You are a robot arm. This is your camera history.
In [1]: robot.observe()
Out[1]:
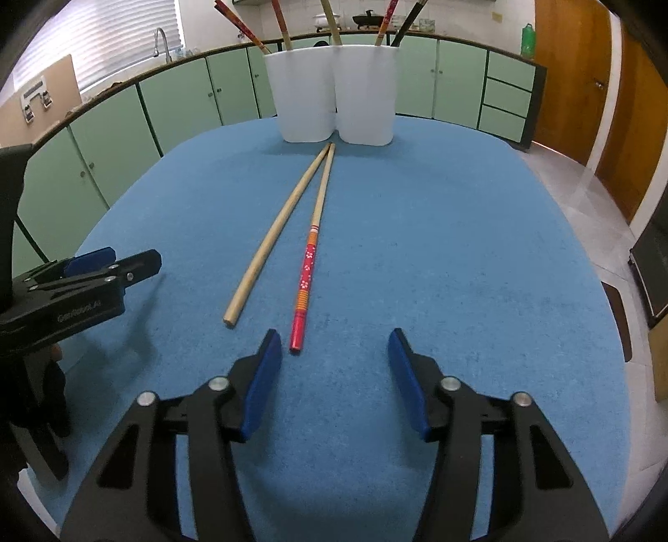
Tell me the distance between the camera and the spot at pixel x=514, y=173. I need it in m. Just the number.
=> 0.234
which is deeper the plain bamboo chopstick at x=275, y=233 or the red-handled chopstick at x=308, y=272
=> plain bamboo chopstick
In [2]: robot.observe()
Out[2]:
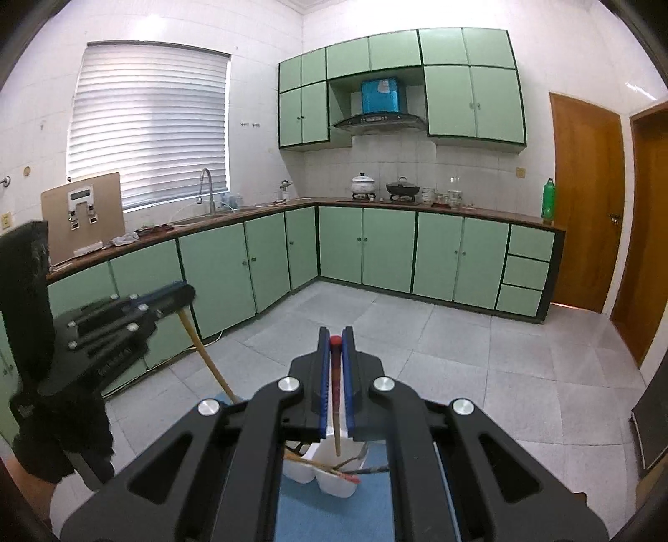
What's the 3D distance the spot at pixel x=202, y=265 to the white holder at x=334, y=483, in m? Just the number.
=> 1.447
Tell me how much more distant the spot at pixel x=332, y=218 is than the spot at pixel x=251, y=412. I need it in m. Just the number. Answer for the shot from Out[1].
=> 0.117
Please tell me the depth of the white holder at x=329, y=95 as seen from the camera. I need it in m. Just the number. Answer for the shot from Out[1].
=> 0.241
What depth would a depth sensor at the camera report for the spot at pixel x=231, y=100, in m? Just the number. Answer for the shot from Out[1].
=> 1.363
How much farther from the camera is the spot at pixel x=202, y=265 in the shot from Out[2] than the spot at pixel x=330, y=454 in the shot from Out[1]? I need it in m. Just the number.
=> 1.332
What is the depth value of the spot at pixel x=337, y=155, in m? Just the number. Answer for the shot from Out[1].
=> 0.256
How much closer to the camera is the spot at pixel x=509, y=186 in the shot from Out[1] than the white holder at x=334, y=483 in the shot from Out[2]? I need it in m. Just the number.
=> 0.064
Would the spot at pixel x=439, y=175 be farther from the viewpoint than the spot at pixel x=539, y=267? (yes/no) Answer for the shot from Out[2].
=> Yes.
